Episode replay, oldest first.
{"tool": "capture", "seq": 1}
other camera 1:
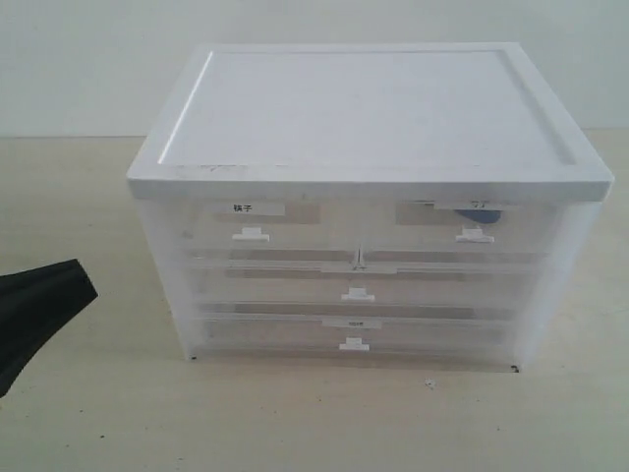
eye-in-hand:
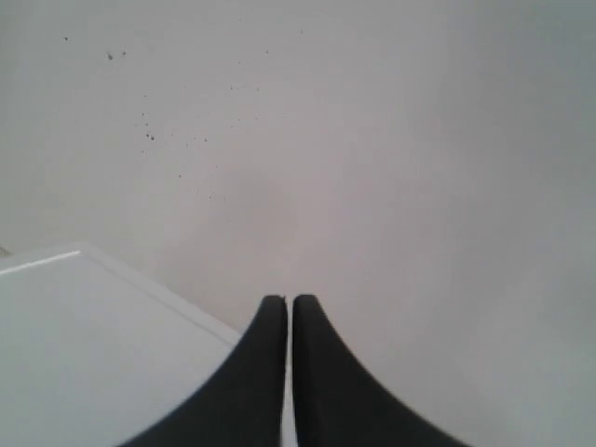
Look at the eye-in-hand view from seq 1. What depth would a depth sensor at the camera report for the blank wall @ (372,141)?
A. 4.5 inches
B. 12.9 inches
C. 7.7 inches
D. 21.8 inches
D. 21.8 inches
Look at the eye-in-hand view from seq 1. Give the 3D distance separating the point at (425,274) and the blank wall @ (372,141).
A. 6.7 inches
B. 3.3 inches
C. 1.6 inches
A. 6.7 inches
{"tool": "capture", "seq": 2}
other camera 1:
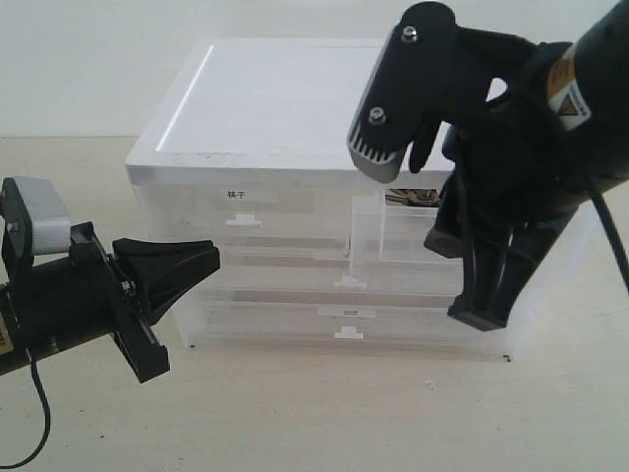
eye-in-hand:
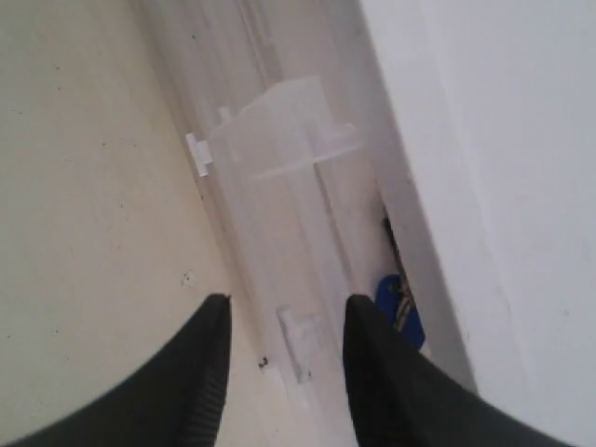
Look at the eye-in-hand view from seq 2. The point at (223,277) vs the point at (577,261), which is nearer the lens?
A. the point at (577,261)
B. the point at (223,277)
A. the point at (577,261)
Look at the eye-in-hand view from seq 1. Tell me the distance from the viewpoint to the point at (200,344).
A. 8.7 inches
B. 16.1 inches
B. 16.1 inches
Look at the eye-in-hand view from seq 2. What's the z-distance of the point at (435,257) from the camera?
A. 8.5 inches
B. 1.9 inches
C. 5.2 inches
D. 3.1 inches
C. 5.2 inches
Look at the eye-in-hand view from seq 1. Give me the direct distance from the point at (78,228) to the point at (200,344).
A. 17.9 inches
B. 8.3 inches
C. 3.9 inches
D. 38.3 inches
A. 17.9 inches
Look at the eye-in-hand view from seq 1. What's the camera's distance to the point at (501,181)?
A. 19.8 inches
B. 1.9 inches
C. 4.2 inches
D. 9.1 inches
A. 19.8 inches
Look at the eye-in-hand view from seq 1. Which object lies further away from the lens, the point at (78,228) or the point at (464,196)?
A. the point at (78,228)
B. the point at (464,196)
A. the point at (78,228)
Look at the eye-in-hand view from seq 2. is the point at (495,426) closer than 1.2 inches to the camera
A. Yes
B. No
B. No
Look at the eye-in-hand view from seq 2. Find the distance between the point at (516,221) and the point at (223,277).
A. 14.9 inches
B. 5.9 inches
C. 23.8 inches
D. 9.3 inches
D. 9.3 inches
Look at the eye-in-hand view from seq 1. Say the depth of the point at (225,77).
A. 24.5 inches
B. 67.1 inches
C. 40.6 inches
A. 24.5 inches
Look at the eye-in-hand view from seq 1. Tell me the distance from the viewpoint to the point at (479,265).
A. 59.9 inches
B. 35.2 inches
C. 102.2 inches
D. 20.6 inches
D. 20.6 inches
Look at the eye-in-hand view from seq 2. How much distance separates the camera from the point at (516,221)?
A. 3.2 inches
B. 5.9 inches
B. 5.9 inches
